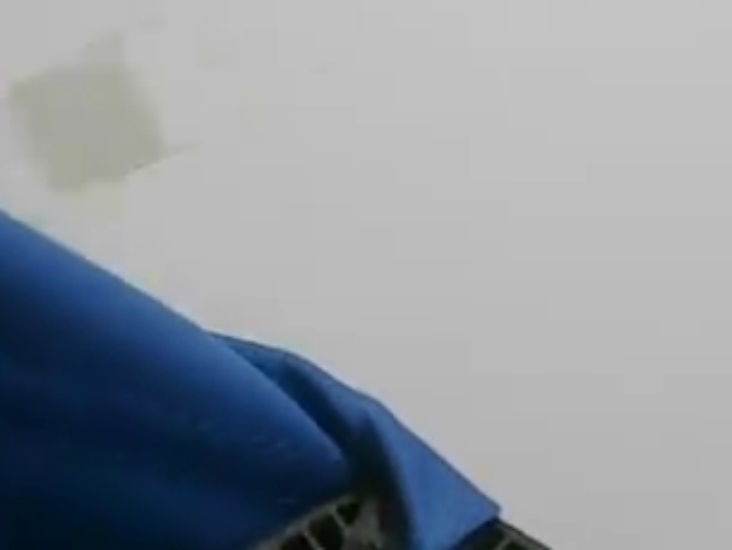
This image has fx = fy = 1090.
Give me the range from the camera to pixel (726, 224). approx. 13.6 inches
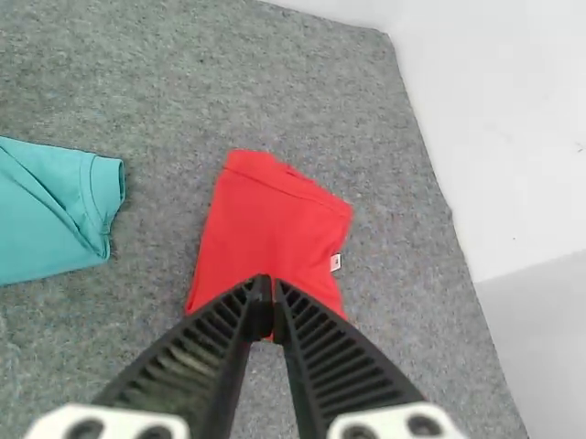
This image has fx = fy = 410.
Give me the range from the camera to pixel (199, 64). approx. 17.8 inches
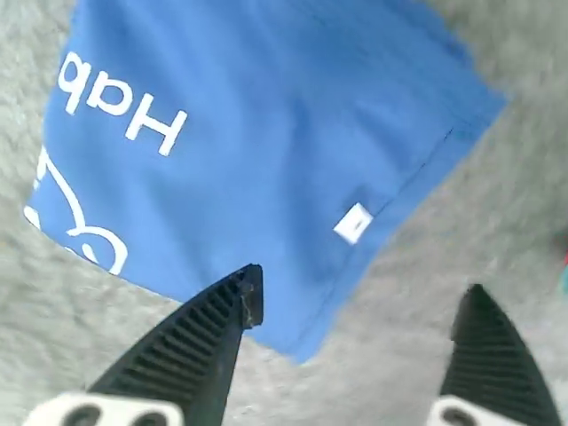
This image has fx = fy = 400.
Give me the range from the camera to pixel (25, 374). approx. 10.9 inches
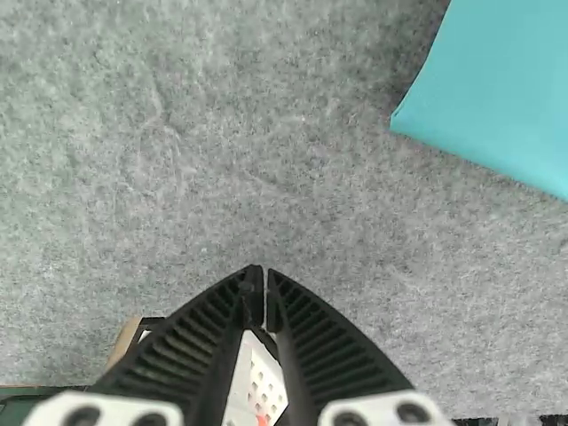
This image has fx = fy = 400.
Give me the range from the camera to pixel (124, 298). approx. 9.6 inches
